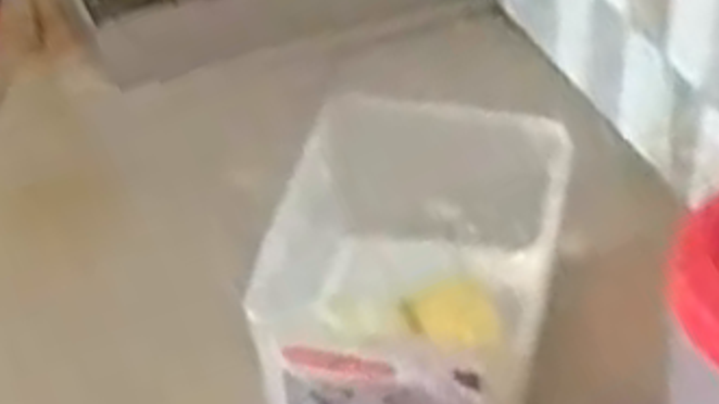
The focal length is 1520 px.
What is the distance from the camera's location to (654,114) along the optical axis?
0.863m

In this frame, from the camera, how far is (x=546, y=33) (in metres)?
0.925

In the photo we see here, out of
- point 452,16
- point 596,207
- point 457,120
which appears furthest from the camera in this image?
point 452,16

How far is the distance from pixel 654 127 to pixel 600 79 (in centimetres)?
4.8

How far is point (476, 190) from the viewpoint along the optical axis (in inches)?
30.59

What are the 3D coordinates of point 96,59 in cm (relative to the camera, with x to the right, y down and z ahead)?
(-16.5, -8.9, 94.6)

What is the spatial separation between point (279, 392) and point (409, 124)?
153 millimetres

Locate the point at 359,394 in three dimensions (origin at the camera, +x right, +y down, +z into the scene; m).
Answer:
(0.000, 0.083, 0.661)

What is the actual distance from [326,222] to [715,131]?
0.676 feet

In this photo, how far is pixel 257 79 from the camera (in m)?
0.970

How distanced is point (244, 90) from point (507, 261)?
276 mm

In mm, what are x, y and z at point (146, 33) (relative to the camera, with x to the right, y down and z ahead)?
(-132, -105, 940)

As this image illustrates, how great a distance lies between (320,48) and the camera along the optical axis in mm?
968

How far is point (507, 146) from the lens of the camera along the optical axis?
2.502 ft

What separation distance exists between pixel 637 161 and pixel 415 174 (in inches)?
7.54

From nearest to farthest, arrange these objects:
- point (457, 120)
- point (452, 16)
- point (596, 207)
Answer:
1. point (457, 120)
2. point (596, 207)
3. point (452, 16)

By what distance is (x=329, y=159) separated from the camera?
0.754m

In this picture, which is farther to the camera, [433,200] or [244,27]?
[244,27]

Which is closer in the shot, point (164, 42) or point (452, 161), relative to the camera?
point (452, 161)

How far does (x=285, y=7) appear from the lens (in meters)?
0.949

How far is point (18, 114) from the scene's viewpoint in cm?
96.4

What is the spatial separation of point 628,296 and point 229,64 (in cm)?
30.3

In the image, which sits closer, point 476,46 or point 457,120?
point 457,120
